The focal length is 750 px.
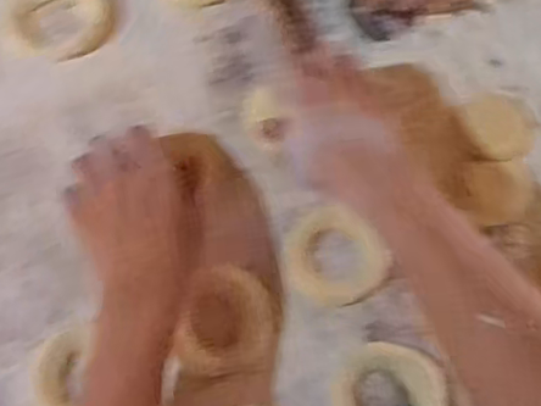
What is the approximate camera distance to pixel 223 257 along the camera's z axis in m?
0.582

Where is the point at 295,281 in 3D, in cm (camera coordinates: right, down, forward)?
(1.9, 5.9, 57.6)

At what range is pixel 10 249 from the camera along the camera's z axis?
585 millimetres

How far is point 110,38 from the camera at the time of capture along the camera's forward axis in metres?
0.643

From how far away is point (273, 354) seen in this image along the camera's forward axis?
0.576 metres

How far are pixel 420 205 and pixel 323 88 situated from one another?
116 mm

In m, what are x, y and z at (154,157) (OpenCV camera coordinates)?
(-0.085, -0.033, 0.545)

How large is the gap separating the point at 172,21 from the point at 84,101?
4.04 inches

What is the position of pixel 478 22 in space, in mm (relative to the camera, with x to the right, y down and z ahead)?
(186, -162, 680)

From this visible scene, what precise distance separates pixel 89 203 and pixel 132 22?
0.204m

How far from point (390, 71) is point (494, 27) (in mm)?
99

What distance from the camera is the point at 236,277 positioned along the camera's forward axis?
573mm

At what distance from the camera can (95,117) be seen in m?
0.621

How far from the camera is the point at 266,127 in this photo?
1.959ft

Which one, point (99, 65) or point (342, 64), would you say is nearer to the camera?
point (342, 64)

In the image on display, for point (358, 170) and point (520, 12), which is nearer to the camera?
point (358, 170)

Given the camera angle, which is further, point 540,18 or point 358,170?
point 540,18

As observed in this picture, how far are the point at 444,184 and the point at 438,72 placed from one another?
99mm

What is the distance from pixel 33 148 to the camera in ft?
1.998

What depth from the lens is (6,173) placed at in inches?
23.68
